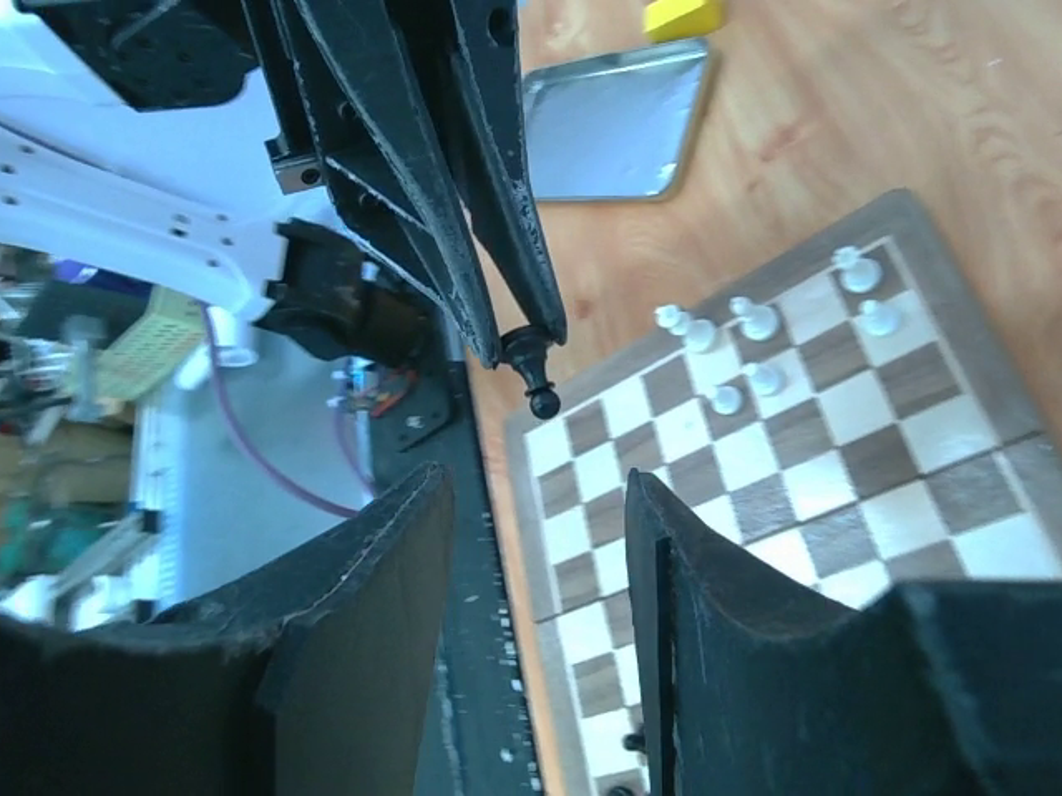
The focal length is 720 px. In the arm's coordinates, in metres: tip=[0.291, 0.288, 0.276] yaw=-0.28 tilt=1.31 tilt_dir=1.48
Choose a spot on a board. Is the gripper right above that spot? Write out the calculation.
Board: pixel (881, 476)
Where the gripper would land: (870, 588)
Offset right in the picture ~ 0.020 m
Offset up in the picture ~ 0.046 m
Picture right, in the arm's axes = (cos(yaw), sin(yaw)) = (cos(-0.28), sin(-0.28)) = (0.961, -0.276)
Picture up, in the arm's axes = (-sin(yaw), cos(yaw)) = (0.276, 0.961)
Move = offset right * picture right + offset up * picture up = 0.020 * (0.961, -0.276) + 0.046 * (0.276, 0.961) = (0.032, 0.039) m
Target = tip + move = (0.291, 0.288) + (0.032, 0.039) = (0.323, 0.327) m
Length of the move = sqrt(0.032**2 + 0.039**2) = 0.050 m
Lined up (within 0.02 m)? 0.050 >= 0.02, so no
